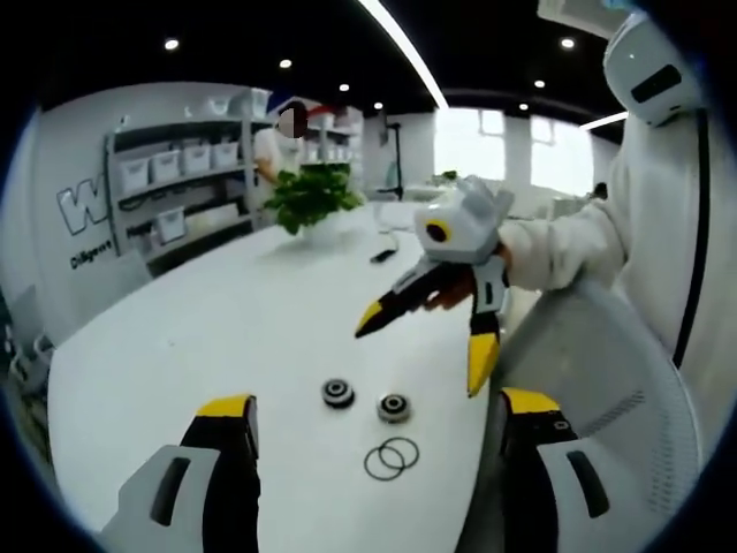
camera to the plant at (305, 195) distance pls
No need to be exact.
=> ~0.8 m.
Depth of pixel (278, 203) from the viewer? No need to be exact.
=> ~0.8 m.
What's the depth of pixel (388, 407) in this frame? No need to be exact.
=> ~0.3 m.
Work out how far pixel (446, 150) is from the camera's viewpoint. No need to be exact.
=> ~4.6 m.
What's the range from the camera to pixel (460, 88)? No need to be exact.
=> ~3.3 m.
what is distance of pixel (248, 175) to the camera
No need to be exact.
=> ~2.1 m.
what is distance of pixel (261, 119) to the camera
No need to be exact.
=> ~2.1 m.
